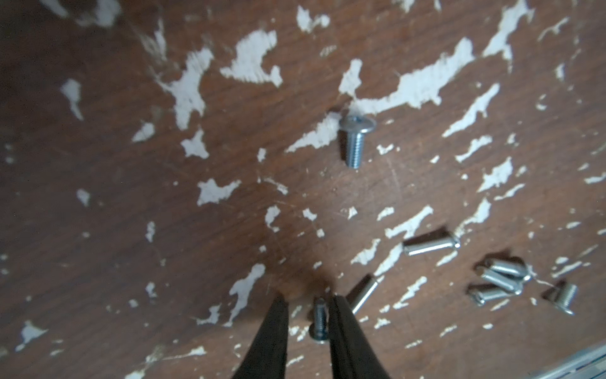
Prompt: how far apart the screws @ 319,319 and the surface at 283,87
Report lengths in inches.
Response: 3.6

Prompt: camera to the surface at 385,277 distance pls
Report lengths in inches.
Response: 3.9

Prompt: Range to the screws @ 319,319, in inches?
Response: 3.8

Prompt: The surface at 538,30 or the surface at 239,351: which one is nearer the camera?
Response: surface at 538,30

Prompt: Length of the straight line joining the surface at 385,277 and the surface at 538,30, in inches?
Response: 4.0

Prompt: the depth at the surface at 283,87, in inches?
Response: 2.6

Prompt: Estimate depth: the surface at 153,52. Report lengths in inches.
Response: 2.2

